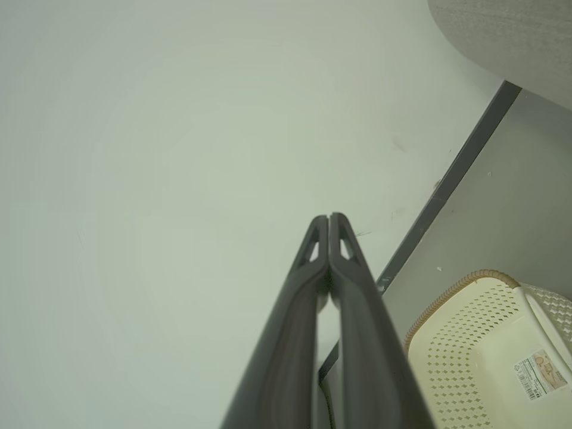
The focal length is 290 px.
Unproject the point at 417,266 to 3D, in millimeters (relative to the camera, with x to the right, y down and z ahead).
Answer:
(357, 141, 769)

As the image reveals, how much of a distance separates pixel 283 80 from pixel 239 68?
0.073 metres

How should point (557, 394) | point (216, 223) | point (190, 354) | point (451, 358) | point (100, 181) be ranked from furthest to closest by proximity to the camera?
1. point (190, 354)
2. point (216, 223)
3. point (100, 181)
4. point (451, 358)
5. point (557, 394)

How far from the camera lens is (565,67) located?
165 mm

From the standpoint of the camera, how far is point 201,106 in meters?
0.528

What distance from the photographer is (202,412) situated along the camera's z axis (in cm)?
149.7

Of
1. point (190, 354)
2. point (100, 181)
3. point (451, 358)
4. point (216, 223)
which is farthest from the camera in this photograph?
point (190, 354)

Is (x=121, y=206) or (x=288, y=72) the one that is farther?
(x=121, y=206)

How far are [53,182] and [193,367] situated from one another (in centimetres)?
87.9

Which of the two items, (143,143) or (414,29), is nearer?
(414,29)

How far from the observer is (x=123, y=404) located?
4.489 feet

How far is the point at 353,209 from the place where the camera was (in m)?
0.700

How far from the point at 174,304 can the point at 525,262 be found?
876 mm

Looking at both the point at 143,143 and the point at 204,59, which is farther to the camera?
the point at 143,143

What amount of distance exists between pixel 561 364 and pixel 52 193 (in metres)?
0.836

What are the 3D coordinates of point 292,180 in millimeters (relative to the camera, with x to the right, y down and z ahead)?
(17, -74, 642)

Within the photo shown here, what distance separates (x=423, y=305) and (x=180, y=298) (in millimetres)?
676

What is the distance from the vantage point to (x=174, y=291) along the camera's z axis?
34.19 inches

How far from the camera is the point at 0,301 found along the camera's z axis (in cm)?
81.2

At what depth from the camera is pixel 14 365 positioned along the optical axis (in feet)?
3.355

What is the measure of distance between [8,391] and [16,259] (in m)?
0.813

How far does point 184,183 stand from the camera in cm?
63.2

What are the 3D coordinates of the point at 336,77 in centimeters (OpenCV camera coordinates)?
(8.8, -23.7, 50.3)
